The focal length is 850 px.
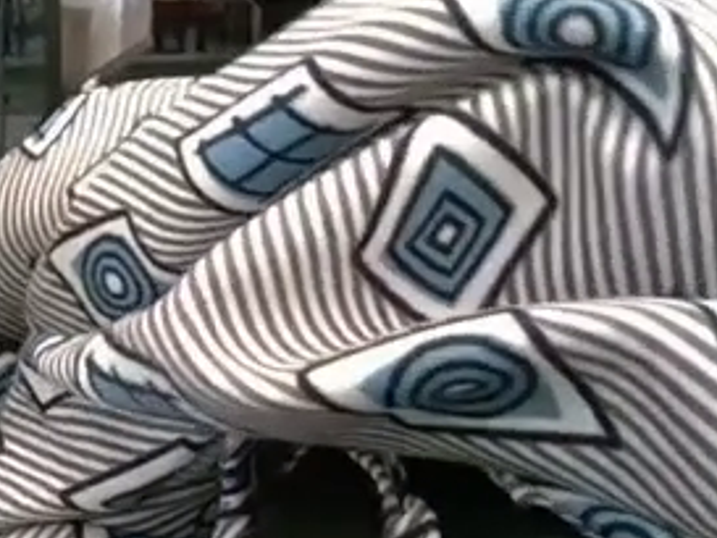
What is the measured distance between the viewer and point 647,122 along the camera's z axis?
79mm

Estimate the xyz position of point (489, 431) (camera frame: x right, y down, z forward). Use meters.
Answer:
(0.011, 0.015, 0.076)

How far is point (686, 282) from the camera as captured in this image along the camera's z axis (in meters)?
0.078

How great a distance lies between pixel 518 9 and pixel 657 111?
0.050 ft

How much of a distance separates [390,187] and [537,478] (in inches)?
1.18

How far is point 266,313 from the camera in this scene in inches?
3.15

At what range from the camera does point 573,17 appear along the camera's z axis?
0.077 metres

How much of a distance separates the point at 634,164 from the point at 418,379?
27 millimetres

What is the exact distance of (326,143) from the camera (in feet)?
0.282

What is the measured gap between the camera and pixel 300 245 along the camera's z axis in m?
0.080

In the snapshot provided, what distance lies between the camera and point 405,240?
8.0 centimetres

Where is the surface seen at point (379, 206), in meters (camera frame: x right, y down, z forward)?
(0.002, -0.006, 0.080)

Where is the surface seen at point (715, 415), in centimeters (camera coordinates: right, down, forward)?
(2.8, 1.2, 7.0)

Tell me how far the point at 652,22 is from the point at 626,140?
10 millimetres

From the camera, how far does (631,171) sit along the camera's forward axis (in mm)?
79

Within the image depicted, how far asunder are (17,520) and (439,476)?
0.162 feet

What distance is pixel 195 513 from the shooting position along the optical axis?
0.094 metres
